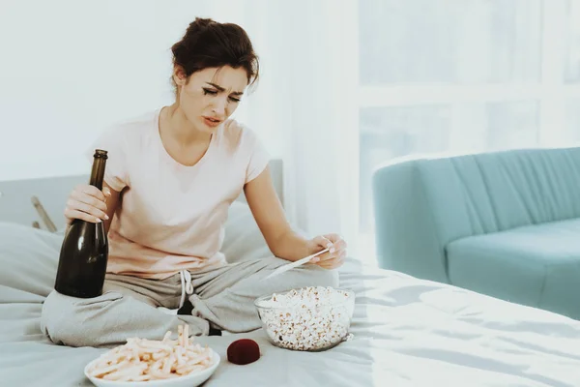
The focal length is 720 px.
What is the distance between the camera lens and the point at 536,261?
235 centimetres

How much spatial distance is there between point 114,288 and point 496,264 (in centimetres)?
135

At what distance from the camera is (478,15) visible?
3.93m

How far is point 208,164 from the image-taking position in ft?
5.98

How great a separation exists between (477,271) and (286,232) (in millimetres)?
934

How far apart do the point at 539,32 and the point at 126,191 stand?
3.23 metres

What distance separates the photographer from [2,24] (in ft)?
7.94

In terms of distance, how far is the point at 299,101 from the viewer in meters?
3.11

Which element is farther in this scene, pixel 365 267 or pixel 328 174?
pixel 328 174

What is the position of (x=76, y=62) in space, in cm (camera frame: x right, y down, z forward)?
(-76, -47, 256)

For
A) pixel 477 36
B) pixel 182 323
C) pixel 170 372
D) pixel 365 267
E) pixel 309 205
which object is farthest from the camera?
pixel 477 36

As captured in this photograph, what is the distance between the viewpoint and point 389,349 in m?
1.39

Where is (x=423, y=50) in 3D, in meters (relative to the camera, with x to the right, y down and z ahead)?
(0.70, -0.75, 3.78)

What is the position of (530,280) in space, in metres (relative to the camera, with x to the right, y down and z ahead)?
(0.78, 0.28, 2.34)

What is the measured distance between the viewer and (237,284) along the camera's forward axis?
1.66 m

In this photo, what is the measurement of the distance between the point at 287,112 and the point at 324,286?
1.54 metres

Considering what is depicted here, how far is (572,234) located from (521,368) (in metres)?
1.57

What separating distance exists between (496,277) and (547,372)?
1.21 metres

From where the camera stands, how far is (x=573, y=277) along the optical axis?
233cm

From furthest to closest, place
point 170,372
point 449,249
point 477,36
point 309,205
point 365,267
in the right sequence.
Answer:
point 477,36 > point 309,205 > point 449,249 > point 365,267 > point 170,372

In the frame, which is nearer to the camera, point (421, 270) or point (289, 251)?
point (289, 251)

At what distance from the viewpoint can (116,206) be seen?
1798 millimetres

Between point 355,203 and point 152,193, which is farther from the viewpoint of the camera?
point 355,203
